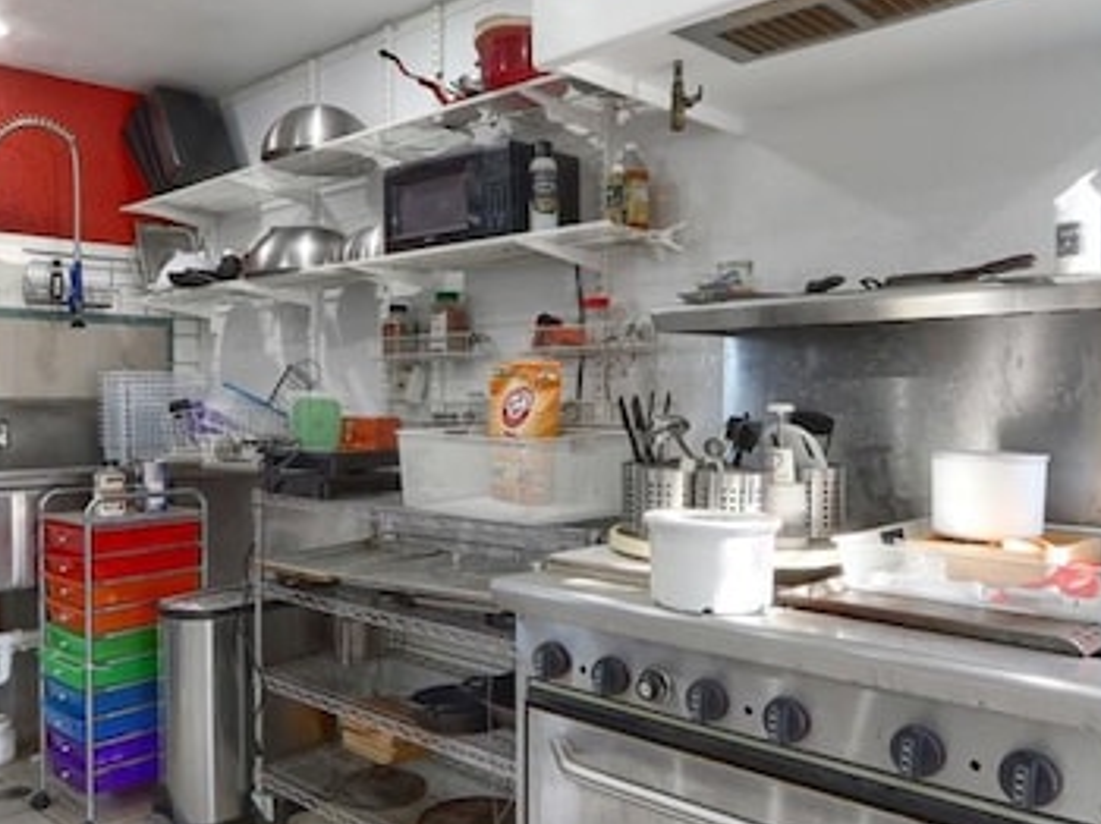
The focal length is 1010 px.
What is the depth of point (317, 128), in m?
3.043
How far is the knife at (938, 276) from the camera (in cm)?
172.9
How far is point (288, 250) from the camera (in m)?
3.186
